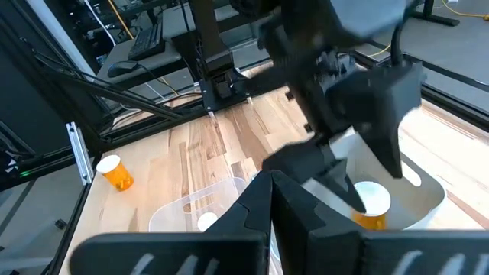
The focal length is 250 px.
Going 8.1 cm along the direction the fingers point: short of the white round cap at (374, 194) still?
Yep
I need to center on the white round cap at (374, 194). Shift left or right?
Right
